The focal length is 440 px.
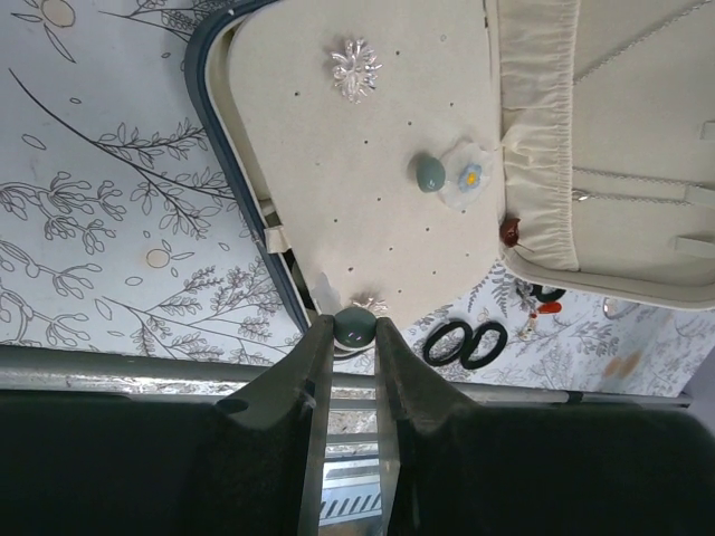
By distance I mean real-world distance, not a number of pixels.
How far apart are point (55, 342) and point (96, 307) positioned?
0.02m

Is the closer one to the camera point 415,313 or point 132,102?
point 132,102

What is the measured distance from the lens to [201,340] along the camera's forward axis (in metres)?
0.21

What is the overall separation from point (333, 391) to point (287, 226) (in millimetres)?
138

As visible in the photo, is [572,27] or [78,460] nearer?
[78,460]

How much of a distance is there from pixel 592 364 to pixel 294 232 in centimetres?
39.6

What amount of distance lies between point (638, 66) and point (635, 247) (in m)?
0.08

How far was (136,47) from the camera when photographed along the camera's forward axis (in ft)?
0.48

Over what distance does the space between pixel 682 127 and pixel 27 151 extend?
23.5cm

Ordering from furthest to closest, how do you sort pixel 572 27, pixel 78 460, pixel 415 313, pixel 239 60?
pixel 415 313 > pixel 572 27 > pixel 239 60 > pixel 78 460

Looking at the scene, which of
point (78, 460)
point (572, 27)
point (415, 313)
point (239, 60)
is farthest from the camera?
point (415, 313)

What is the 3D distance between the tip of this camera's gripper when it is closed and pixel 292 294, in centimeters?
4.6

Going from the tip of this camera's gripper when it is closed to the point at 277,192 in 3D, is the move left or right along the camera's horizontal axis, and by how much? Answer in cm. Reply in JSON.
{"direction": "left", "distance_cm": 2.6}

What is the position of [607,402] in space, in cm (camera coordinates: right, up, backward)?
(29.3, -15.3, -51.0)

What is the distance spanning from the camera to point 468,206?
0.677 feet

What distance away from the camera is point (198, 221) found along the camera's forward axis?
7.21 inches

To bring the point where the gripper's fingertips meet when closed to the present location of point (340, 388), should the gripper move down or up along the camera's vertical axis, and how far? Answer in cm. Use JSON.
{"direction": "down", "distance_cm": 5.3}

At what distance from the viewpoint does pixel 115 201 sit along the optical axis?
0.17 meters

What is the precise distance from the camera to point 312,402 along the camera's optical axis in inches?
3.12

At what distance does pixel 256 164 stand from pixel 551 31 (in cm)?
12.2

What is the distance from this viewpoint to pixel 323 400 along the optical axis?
0.296 ft

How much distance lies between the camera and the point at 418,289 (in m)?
0.22

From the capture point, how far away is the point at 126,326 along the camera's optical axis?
0.19m

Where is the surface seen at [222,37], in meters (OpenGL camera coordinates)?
(-0.042, 0.072, -0.132)

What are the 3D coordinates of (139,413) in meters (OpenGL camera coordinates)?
(-0.018, -0.011, -0.034)

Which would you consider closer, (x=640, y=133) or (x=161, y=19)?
(x=161, y=19)

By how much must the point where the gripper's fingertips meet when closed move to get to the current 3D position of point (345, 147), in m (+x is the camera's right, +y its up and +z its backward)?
(-0.002, 0.066, -0.015)
